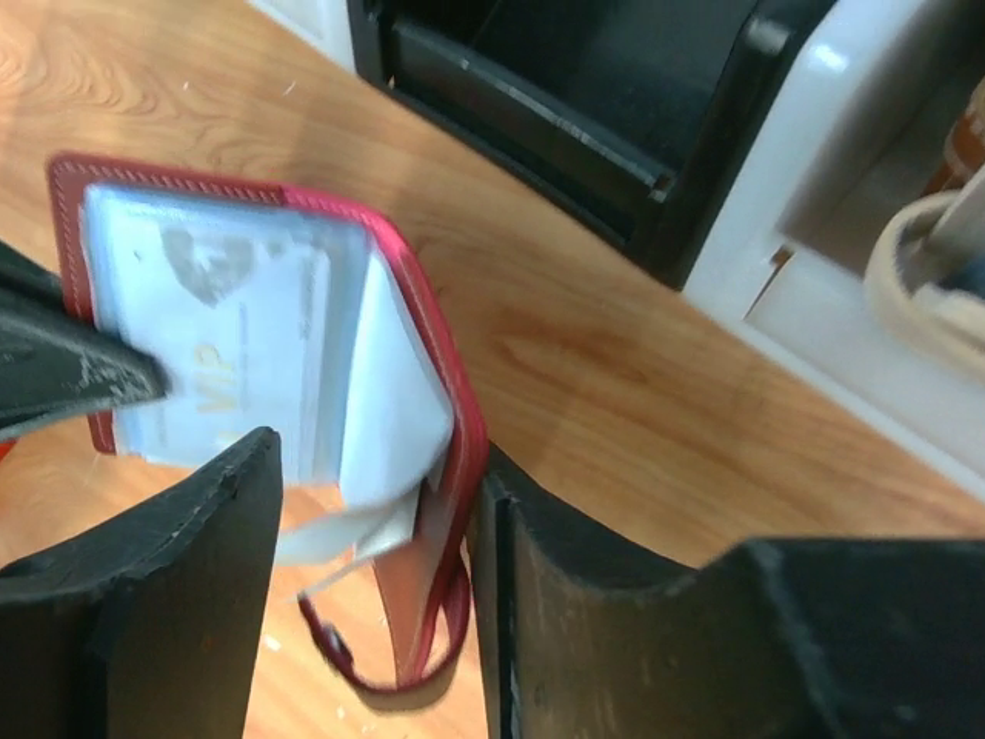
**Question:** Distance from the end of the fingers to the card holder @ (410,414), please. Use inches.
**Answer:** about 0.7 inches

